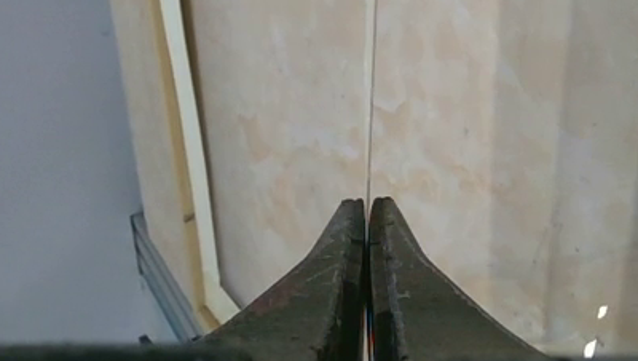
Operator: Can you tell how far the spot at pixel [82, 280] is from the camera (inches)?
Robot: 31.7 inches.
Operator: What is the true 3D distance from the spot at pixel [7, 11] to the spot at pixel [412, 195] (inches)?
Robot: 21.0 inches.
Operator: Distance of the spot at pixel [397, 232] from the lens (inches)?
Robot: 4.8 inches.
Operator: Please report the distance between the lens and the spot at pixel [7, 11]. In inches, please.
Robot: 25.4 inches.
Operator: The spot at pixel [447, 112] vs the spot at pixel [412, 195]: is the first one nearer the camera?
Robot: Yes.
Operator: Estimate the distance between the camera and the spot at pixel [436, 293]. In inches, please.
Robot: 3.7 inches.
